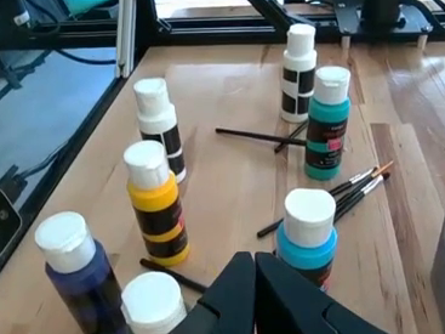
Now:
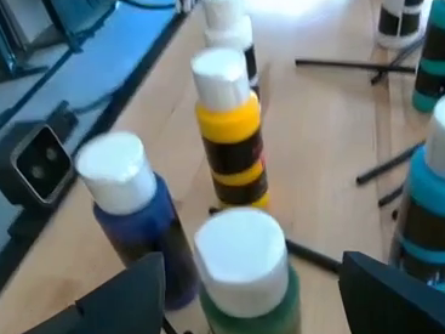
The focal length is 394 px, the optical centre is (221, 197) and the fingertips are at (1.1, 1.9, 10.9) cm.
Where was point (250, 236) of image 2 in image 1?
[157, 293]
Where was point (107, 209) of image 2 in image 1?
[57, 269]
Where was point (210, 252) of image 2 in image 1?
[130, 303]
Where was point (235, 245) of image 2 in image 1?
[148, 300]
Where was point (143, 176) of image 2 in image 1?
[85, 244]
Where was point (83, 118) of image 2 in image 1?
[29, 179]
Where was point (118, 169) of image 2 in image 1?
[66, 242]
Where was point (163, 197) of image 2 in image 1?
[101, 257]
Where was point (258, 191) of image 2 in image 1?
[180, 245]
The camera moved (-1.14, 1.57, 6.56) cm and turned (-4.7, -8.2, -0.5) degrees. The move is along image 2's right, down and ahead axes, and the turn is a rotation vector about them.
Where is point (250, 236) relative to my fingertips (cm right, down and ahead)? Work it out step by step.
Match in image 1: (157, 293)
Lens distortion: small
Without the rotation = (157, 293) rotated by (4.7, 8.2, 0.5) degrees = (214, 258)
Shift in x = 214 - 250 = -36 px
Pixels from centre = 214 - 221 = -7 px
Depth = (focal length * move right - pixels from centre * move ahead) / shift = (394 * (-1.14) - (-7) * 6.56) / (-36) = (-449.16 - (-45.92)) / (-36) = -403.24 / (-36) = 11.2 cm
Right of the camera = (x - centre x) * depth / focal length = (250 - 221) * 11.2 / 394 = 0.8 cm
Down from the camera = (y - centre y) * depth / focal length = (236 - 197) * 11.2 / 394 = 1.1 cm
From the fingertips = (right, down, depth) - fingertips = (0.8, 1.1, 11.2) - (1.1, 1.9, 10.9) = (-0.3, -0.8, 0.3) cm
If I closed now, would that point be between the fingertips? maybe
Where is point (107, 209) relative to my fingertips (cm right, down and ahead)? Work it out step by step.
Match in image 1: (57, 269)
Lens distortion: small
Without the rotation = (57, 269) rotated by (4.7, 8.2, 0.5) degrees = (121, 232)
Shift in y = 232 - 209 = 23 px
Pixels from centre = 232 - 197 = 35 px
Depth = (focal length * move down - pixels from centre * move ahead) / shift = (394 * 1.57 - 35 * 6.56) / 23 = (618.58 - 229.6) / 23 = 388.98 / 23 = 16.9 cm
Right of the camera = (x - centre x) * depth / focal length = (107 - 221) * 16.9 / 394 = -4.9 cm
Down from the camera = (y - centre y) * depth / focal length = (209 - 197) * 16.9 / 394 = 0.5 cm
From the fingertips = (right, down, depth) - fingertips = (-4.9, 0.5, 16.9) - (1.1, 1.9, 10.9) = (-6.0, -1.4, 6.0) cm
If I closed now, would that point be between the fingertips? no
